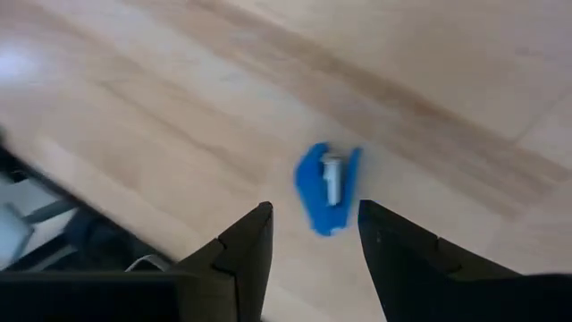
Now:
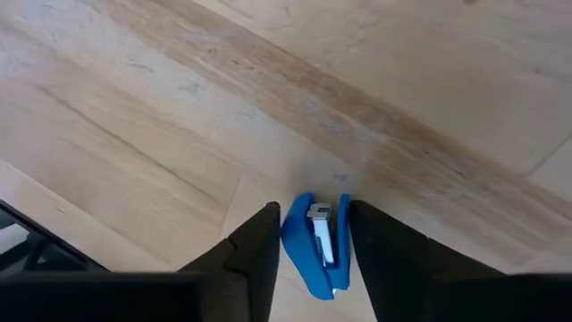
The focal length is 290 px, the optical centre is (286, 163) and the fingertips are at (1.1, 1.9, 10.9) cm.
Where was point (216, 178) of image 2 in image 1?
[250, 155]
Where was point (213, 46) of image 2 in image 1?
[251, 43]
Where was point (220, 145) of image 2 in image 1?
[254, 125]
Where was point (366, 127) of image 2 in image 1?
[379, 105]
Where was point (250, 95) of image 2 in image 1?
[281, 81]
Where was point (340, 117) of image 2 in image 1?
[358, 97]
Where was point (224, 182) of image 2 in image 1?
[257, 158]
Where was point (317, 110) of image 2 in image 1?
[338, 92]
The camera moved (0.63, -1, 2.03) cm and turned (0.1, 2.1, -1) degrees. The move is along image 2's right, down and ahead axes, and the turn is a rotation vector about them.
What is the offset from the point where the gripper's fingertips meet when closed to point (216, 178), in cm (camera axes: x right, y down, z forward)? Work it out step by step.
Match in image 1: (250, 155)
Lens distortion: small
Corrected for the turn = (250, 155) rotated by (-0.1, -2.1, 1) degrees = (239, 155)
Parallax in x = 239 - 216 = 23 px
Pixels from centre = 239 - 286 = -47 px
Depth = (focal length * move right - pixels from centre * move ahead) / parallax = (290 * 0.63 - (-47) * 2.03) / 23 = (182.7 - (-95.41)) / 23 = 278.11 / 23 = 12.1 cm
Right of the camera = (x - centre x) * depth / focal length = (216 - 286) * 12.1 / 290 = -2.9 cm
Down from the camera = (y - centre y) * depth / focal length = (178 - 163) * 12.1 / 290 = 0.6 cm
Offset = (right, down, depth) - fingertips = (-2.9, 0.6, 12.1) - (1.1, 1.9, 10.9) = (-4.0, -1.3, 1.2) cm
Would closing now pinch that exact spot? no
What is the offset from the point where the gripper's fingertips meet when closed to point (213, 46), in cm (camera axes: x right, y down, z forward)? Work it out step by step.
Match in image 1: (251, 43)
Lens distortion: small
Corrected for the turn = (251, 43) rotated by (-0.1, -2.1, 1) degrees = (242, 42)
Parallax in x = 242 - 213 = 29 px
Pixels from centre = 242 - 286 = -44 px
Depth = (focal length * move right - pixels from centre * move ahead) / parallax = (290 * 0.63 - (-44) * 2.03) / 29 = (182.7 - (-89.32)) / 29 = 272.02 / 29 = 9.4 cm
Right of the camera = (x - centre x) * depth / focal length = (213 - 286) * 9.4 / 290 = -2.4 cm
Down from the camera = (y - centre y) * depth / focal length = (46 - 163) * 9.4 / 290 = -3.8 cm
Offset = (right, down, depth) - fingertips = (-2.4, -3.8, 9.4) - (1.1, 1.9, 10.9) = (-3.5, -5.7, -1.5) cm
Would closing now pinch that exact spot? no
